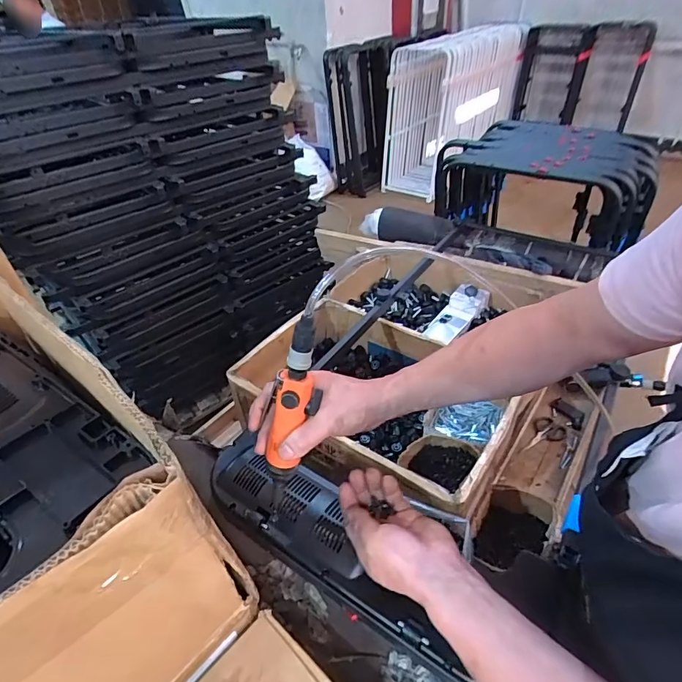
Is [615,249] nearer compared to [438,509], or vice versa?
[438,509]

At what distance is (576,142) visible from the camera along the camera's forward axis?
1.231 meters

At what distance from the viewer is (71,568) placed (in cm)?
26.7

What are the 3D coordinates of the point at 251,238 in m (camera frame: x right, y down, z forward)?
(-0.350, -0.399, 1.678)

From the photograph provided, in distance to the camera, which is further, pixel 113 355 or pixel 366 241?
pixel 113 355

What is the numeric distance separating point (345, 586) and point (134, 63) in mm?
1513

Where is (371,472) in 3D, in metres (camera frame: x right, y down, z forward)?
(0.037, 0.160, 0.523)

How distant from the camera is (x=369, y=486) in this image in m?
0.526

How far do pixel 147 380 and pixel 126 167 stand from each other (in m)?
0.738

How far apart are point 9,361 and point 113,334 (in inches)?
38.53

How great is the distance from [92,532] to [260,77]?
158.7 centimetres

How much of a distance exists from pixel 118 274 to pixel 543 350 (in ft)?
4.329

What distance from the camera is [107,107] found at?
1260mm

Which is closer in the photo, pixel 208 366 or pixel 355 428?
pixel 355 428

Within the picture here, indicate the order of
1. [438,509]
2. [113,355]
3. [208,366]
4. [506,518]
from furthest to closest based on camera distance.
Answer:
1. [208,366]
2. [113,355]
3. [506,518]
4. [438,509]

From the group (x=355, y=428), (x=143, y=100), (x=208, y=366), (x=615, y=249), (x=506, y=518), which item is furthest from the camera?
(x=208, y=366)

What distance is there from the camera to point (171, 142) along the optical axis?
1.369m

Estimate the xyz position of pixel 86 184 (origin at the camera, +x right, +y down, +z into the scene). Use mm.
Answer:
(-748, -460, 1263)

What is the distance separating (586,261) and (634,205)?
0.216 metres

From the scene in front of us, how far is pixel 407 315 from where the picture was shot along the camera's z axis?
3.994 feet

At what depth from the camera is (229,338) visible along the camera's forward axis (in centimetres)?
175.7

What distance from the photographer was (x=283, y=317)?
194.7cm

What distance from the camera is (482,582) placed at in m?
0.412
